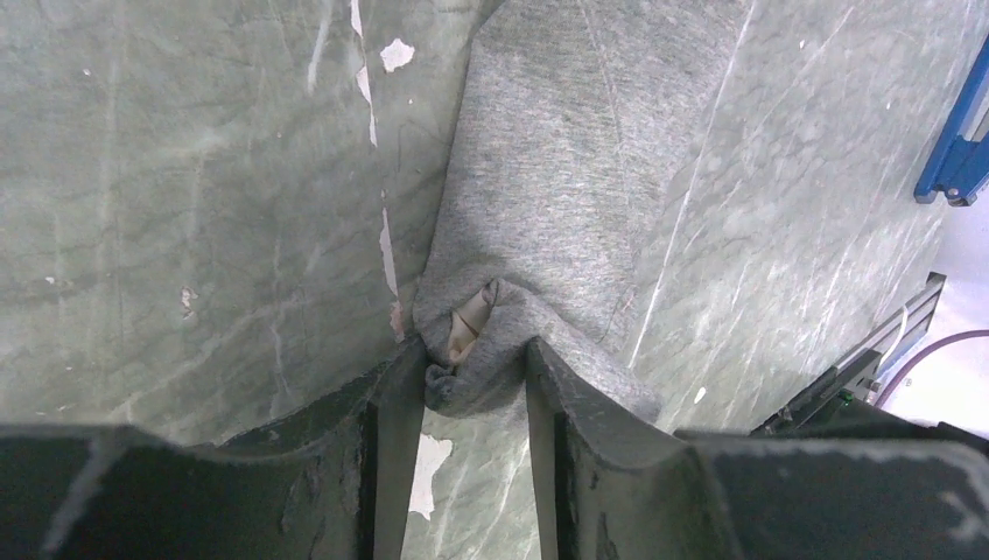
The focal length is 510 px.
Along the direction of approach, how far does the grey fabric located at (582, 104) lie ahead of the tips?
Around 2.2 in
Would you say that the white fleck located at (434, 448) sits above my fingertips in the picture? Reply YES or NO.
NO
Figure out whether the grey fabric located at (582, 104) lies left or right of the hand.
Right
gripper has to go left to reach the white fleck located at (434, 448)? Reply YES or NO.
YES
